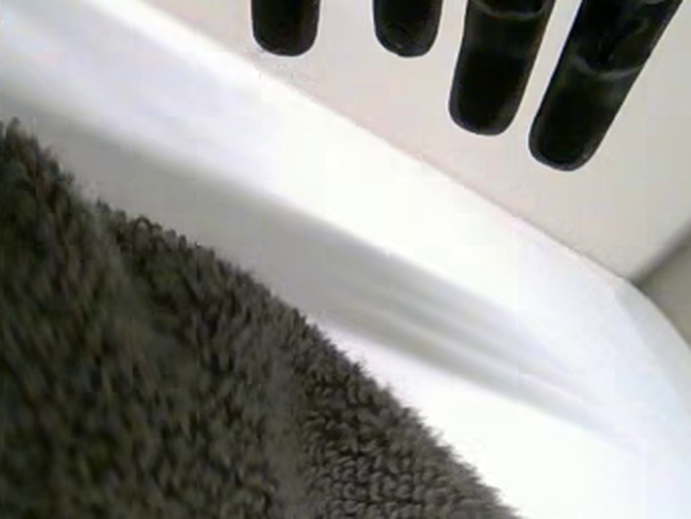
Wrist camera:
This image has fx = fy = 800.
Roughly how much farther back than pixel (448, 342) is pixel (545, 208)?
A) 135 mm
B) 379 mm
C) 226 mm
D) 80 mm
B) 379 mm
Need depth of pixel (358, 9) from the camera.
A) 314 mm
B) 631 mm
B) 631 mm
Distance from camera to pixel (340, 7): does it exceed 900 mm?
A) No
B) Yes
A) No
Pixel (573, 481) is it farther from camera than pixel (663, 159)?
A) Yes
B) No
B) No
How far off is pixel (440, 73) from whoever took this picture?
A) 329 mm
B) 687 mm
B) 687 mm
How distant is pixel (358, 9) from pixel (663, 159)?
A) 179 mm
B) 357 mm
C) 45 mm
D) 90 mm
B) 357 mm
